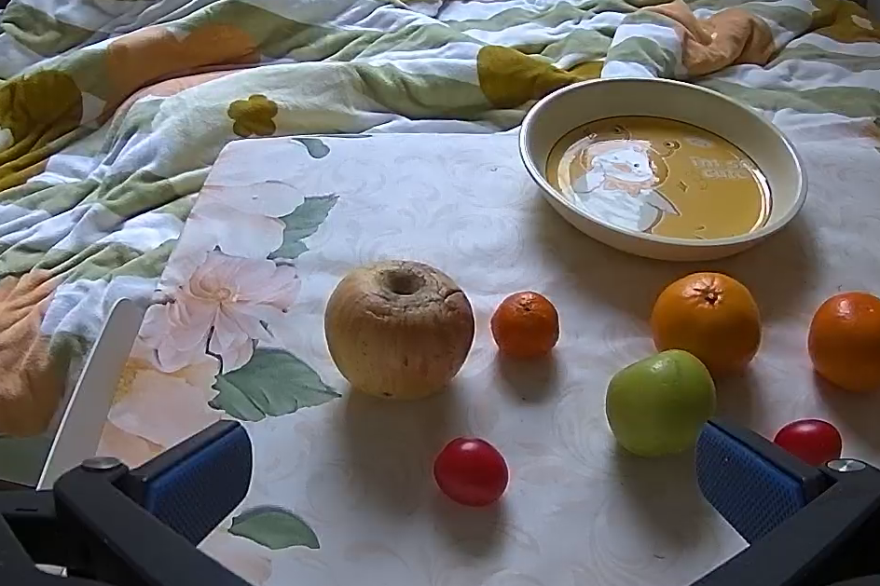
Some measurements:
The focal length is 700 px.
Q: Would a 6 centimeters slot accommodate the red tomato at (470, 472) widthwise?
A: yes
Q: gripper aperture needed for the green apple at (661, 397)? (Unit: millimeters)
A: 51 millimeters
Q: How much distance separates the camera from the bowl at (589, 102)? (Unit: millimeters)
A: 514 millimeters
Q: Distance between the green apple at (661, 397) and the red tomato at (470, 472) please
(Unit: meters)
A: 0.090 meters
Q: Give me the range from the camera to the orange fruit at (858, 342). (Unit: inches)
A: 12.7 inches
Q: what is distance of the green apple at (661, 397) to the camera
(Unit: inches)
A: 11.7 inches
